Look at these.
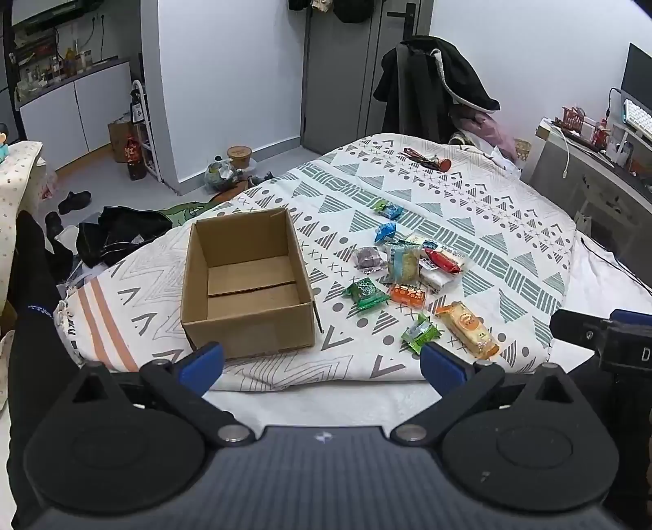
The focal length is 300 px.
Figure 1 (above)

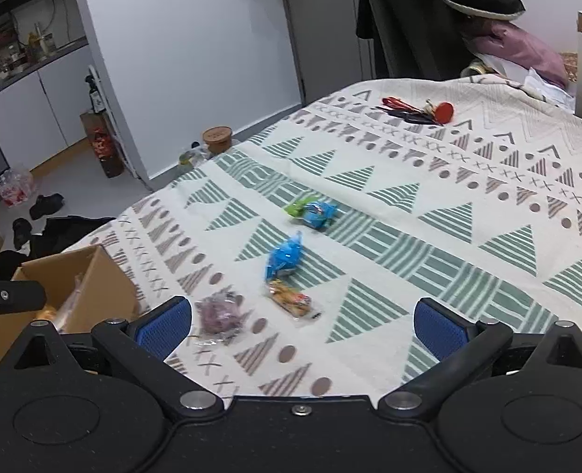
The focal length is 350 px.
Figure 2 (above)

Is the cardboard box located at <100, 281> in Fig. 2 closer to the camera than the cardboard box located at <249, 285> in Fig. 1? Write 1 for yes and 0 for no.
1

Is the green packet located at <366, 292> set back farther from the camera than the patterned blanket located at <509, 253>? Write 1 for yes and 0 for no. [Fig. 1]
0

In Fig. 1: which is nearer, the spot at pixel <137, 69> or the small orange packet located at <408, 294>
the small orange packet located at <408, 294>

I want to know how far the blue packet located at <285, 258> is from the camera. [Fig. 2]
~36.6 centimetres

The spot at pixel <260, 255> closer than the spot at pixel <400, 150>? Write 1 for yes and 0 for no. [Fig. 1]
1

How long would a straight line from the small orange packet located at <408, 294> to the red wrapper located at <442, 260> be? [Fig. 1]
~9.2 centimetres

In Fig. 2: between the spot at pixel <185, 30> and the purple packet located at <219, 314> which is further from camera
the spot at pixel <185, 30>

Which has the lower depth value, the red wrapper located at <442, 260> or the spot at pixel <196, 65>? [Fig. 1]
the red wrapper located at <442, 260>

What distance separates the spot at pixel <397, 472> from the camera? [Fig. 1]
~4.7 centimetres

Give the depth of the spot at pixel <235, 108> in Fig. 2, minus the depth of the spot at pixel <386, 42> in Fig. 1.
41.5 centimetres

